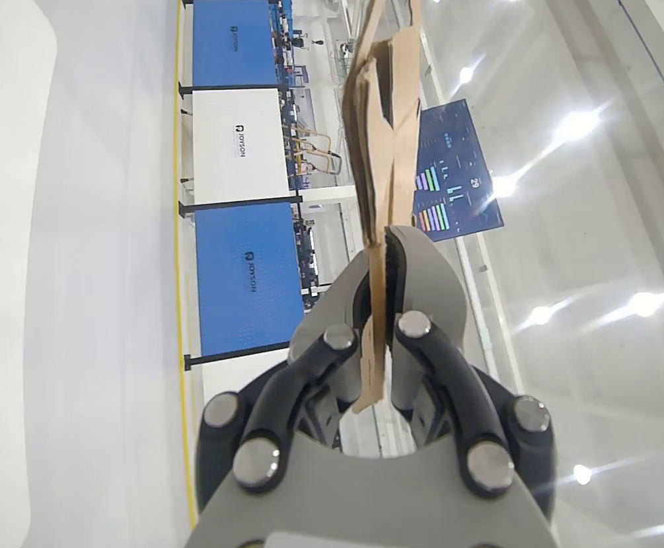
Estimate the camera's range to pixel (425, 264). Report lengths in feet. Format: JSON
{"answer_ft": 0.3}
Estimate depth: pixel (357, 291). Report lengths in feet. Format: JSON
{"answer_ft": 0.3}
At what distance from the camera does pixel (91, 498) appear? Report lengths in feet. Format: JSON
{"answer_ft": 5.6}
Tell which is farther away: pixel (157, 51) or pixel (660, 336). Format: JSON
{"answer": "pixel (157, 51)"}
